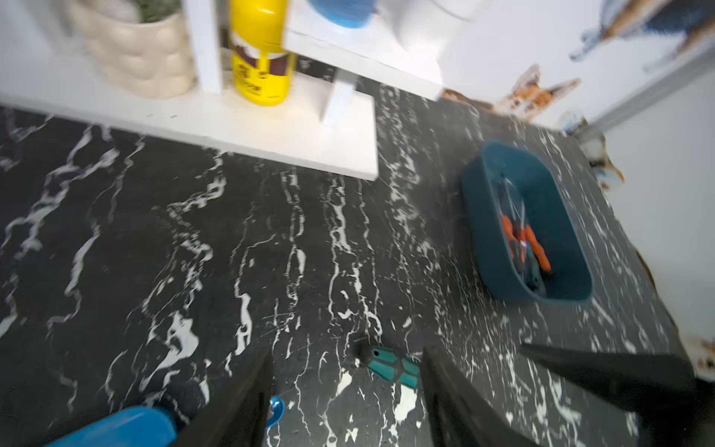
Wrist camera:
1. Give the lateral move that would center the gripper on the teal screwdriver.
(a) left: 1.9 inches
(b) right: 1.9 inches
(b)
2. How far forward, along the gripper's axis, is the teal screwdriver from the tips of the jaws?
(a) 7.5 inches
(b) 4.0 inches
(b)
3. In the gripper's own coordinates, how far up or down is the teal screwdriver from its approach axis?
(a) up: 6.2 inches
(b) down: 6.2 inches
(b)
